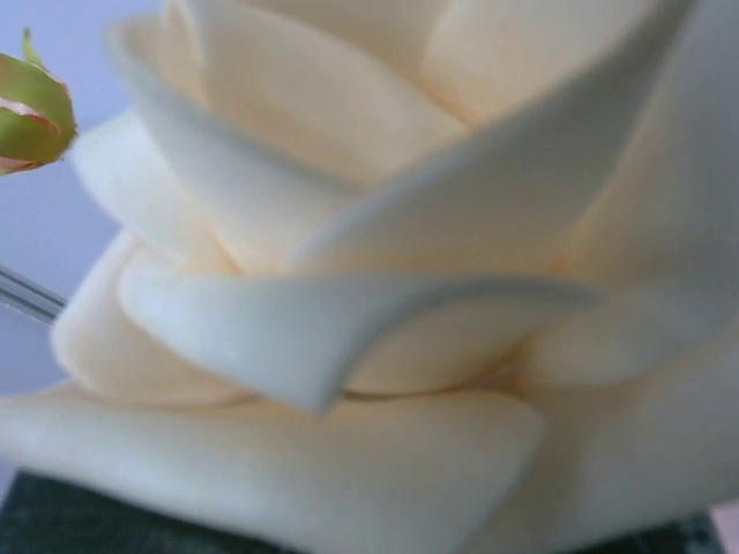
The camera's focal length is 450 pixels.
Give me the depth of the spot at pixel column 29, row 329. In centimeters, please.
60.4 centimetres
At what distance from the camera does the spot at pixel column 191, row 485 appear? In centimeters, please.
3.1 centimetres
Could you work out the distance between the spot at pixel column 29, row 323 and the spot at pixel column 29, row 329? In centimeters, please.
1.0 centimetres
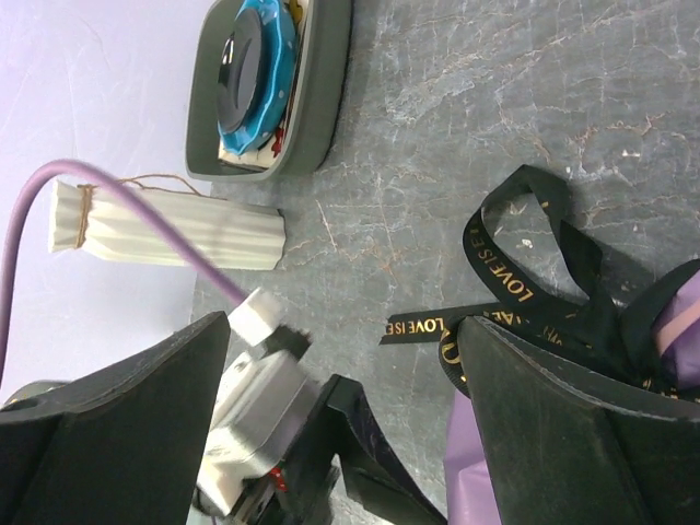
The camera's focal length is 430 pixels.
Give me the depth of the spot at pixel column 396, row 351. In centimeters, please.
36.6 centimetres
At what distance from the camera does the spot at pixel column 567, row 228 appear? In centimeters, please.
25.5 centimetres
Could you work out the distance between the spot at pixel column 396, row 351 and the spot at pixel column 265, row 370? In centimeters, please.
21.8 centimetres
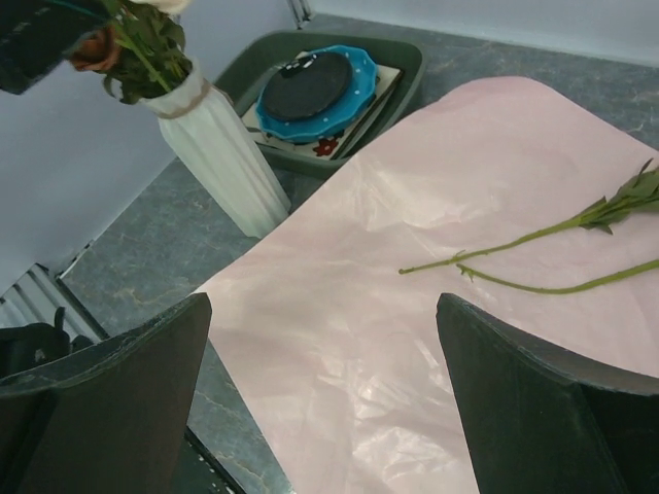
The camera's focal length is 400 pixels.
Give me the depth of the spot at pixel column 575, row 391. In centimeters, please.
6.7 centimetres
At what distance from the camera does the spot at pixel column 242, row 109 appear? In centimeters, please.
70.4 centimetres
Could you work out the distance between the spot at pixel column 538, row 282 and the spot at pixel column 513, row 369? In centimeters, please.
38.0 centimetres
